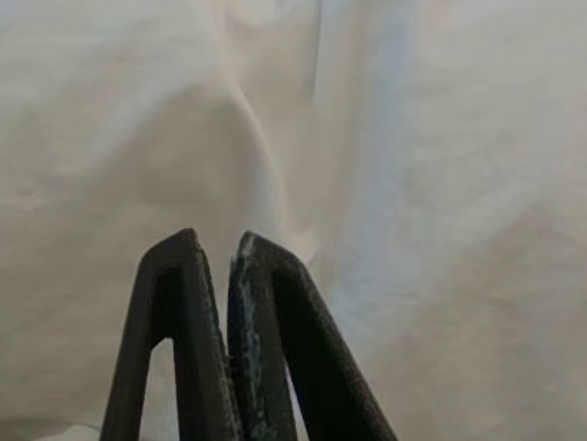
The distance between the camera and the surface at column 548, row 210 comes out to 14 inches.
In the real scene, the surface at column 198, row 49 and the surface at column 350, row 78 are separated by 2 inches, point to point.
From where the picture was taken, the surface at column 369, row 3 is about 14 inches away.
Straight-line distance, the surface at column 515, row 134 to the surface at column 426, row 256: 2 inches.
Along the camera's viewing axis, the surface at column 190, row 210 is 13 inches out.
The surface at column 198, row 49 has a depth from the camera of 13 inches.
